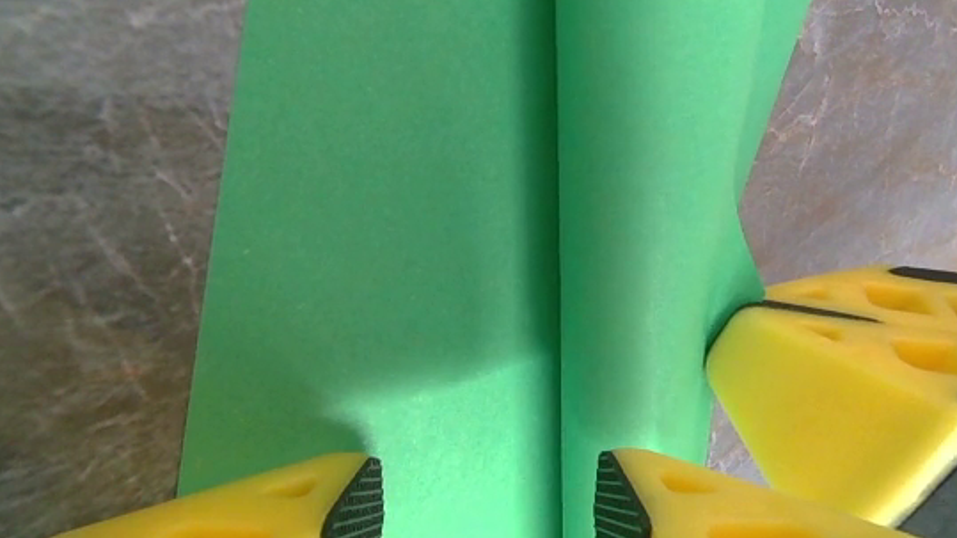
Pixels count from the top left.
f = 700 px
<question>Check whether the end effector's approach axis comes within 2cm of the thin bright green paper sheet @ (386, 279). (yes/no)</question>
<answer>No</answer>
<question>Depth estimate for the thin bright green paper sheet @ (386, 279), please.</question>
<answer>8.1cm</answer>
